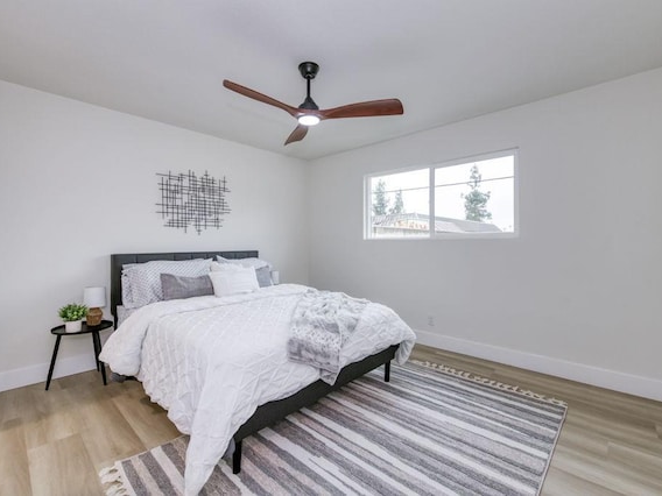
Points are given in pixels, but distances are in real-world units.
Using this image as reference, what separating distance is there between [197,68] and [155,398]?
254cm

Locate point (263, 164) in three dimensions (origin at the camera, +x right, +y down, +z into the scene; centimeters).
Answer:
(-102, -127, 486)

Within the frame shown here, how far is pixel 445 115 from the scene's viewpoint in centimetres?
359

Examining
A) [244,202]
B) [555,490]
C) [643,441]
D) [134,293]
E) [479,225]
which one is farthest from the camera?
[244,202]

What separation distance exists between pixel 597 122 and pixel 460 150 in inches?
47.9

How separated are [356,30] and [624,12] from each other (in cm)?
164

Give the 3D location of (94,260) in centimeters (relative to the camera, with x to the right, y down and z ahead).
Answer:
(-244, 13, 326)

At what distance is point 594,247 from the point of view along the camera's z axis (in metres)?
2.98

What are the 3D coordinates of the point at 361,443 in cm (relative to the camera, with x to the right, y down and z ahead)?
(20, 126, 208)

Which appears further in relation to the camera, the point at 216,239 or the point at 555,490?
the point at 216,239

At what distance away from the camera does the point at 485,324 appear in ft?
11.9

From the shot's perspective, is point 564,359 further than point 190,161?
No

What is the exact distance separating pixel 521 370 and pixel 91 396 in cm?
401

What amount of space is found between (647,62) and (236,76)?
10.9 ft

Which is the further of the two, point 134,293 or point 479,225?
point 479,225

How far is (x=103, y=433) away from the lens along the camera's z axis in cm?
215

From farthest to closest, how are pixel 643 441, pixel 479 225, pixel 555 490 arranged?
pixel 479 225 > pixel 643 441 > pixel 555 490

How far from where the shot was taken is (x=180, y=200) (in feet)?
12.8

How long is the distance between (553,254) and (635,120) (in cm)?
129

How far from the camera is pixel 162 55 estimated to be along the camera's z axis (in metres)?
2.40

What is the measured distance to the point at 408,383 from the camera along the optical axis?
2953 millimetres

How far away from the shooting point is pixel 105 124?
3321mm

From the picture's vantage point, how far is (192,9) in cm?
193
